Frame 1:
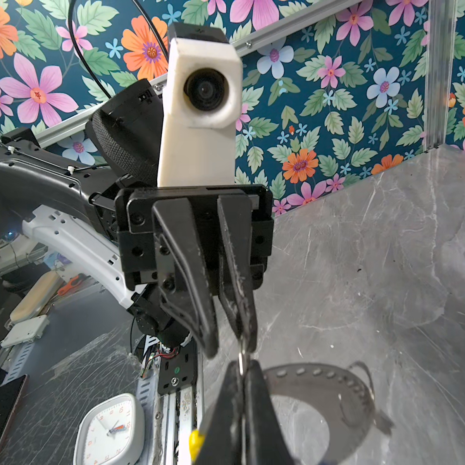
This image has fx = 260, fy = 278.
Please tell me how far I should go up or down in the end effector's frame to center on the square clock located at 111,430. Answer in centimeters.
down by 35
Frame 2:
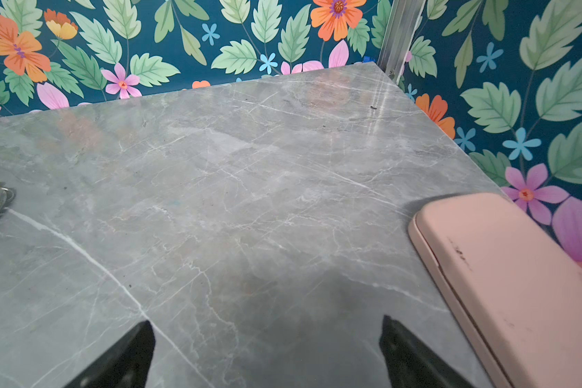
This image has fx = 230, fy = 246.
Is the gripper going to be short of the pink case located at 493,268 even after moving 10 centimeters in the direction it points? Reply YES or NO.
NO.
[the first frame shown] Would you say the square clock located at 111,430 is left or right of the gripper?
left
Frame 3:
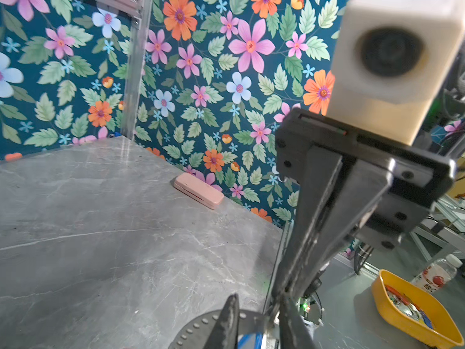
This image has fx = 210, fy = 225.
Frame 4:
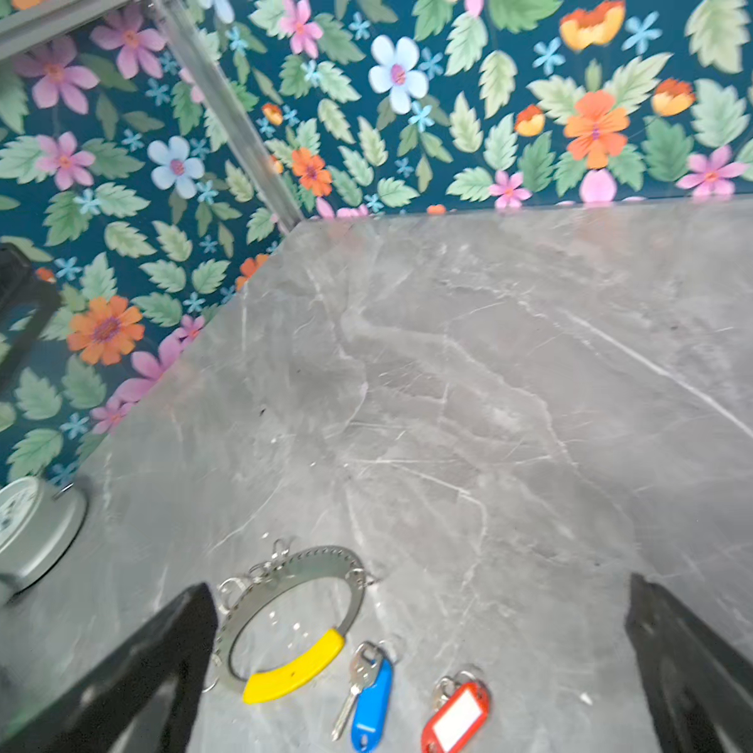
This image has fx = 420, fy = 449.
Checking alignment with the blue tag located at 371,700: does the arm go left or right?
left
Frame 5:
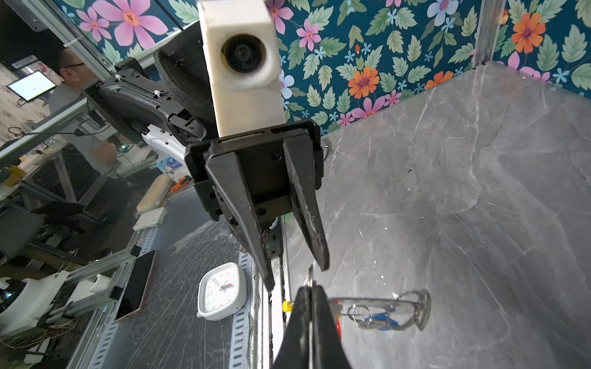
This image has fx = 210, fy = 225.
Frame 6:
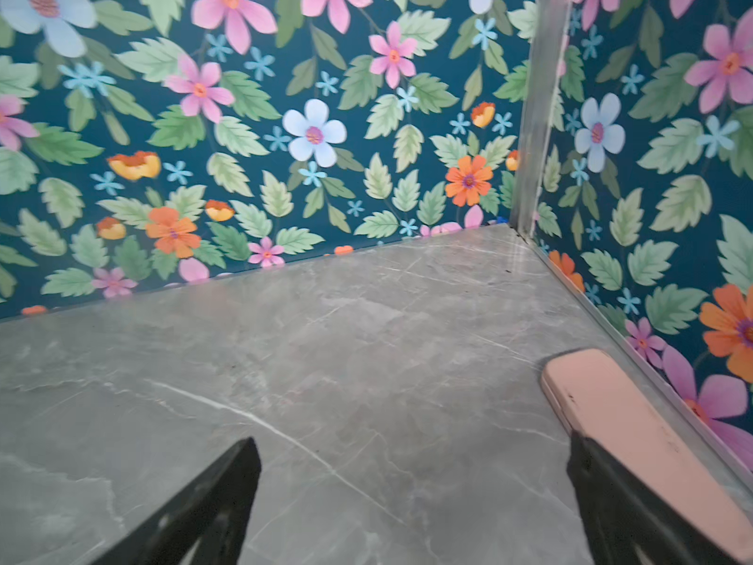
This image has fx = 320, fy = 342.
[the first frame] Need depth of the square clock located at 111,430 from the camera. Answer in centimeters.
39
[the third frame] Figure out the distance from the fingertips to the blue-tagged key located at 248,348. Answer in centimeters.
3
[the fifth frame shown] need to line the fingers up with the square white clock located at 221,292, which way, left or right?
left
